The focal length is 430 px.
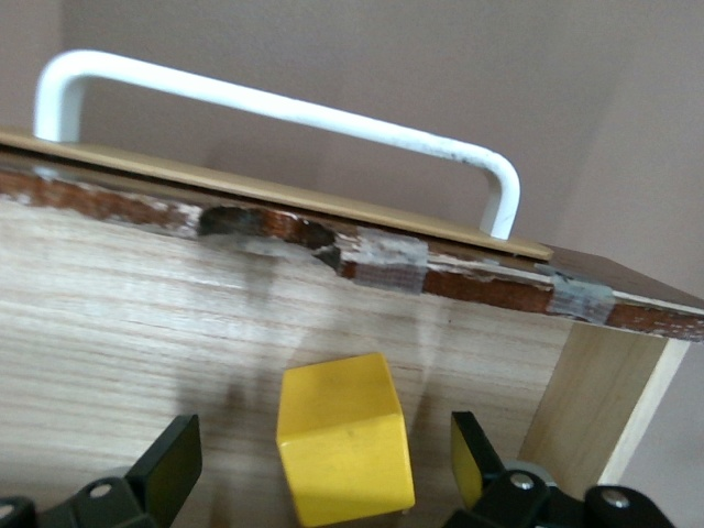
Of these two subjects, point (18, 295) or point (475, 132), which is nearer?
point (18, 295)

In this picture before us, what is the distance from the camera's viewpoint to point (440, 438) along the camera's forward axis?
22.4 centimetres

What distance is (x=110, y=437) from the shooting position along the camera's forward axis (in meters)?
0.204

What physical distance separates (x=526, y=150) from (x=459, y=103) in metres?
0.060

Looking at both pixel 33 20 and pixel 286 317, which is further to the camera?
pixel 33 20

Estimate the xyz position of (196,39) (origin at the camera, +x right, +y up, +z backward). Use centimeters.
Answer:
(-9.7, 13.9, -25.8)

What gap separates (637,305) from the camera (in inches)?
5.10

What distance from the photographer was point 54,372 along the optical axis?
19.1cm

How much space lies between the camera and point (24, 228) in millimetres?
171

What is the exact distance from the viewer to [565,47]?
0.278 metres

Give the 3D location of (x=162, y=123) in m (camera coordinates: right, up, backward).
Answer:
(-0.124, 0.092, -0.273)

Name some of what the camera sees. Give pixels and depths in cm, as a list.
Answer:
- block (343, 451): 16.1 cm
- handle (286, 105): 13.7 cm

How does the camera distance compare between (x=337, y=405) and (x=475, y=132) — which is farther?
(x=475, y=132)

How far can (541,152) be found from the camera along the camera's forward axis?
30.2 centimetres

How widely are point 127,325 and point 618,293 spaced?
0.193 m

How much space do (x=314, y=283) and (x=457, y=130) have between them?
168 mm

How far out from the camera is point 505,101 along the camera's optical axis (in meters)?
0.287

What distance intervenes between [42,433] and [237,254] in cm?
13.0
